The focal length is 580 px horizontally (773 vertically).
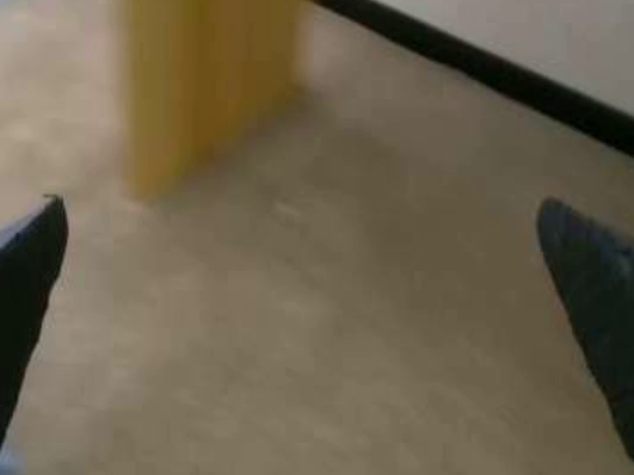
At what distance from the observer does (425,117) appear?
103.1 cm

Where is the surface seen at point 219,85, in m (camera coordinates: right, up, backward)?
(-0.142, 0.163, -0.811)

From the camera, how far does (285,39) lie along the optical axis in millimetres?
923

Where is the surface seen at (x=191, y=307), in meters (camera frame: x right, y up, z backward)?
(-0.154, -0.063, -0.691)

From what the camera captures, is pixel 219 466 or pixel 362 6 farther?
pixel 362 6

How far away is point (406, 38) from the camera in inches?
46.27

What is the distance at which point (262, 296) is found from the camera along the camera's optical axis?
28.27 inches

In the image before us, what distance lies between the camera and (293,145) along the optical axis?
3.050 feet

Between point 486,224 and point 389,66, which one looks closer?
point 486,224

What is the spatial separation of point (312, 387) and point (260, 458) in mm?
92

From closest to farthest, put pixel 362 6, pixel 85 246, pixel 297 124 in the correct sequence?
pixel 85 246, pixel 297 124, pixel 362 6

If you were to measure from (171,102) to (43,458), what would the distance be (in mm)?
360

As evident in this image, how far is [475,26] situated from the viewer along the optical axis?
110.2 cm

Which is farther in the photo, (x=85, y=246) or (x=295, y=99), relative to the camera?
(x=295, y=99)

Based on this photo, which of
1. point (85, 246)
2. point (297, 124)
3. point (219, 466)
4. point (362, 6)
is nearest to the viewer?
point (219, 466)

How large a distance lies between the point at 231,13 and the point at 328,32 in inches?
17.88

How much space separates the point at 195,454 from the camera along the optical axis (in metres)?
0.575

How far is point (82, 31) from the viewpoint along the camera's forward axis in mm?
1080

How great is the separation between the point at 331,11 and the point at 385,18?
13.3 centimetres

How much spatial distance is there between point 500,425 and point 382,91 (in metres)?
0.557

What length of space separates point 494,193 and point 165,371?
54.6cm

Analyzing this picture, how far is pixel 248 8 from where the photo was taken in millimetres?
805

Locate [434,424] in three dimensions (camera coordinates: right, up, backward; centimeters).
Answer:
(12.2, -15.0, -63.9)
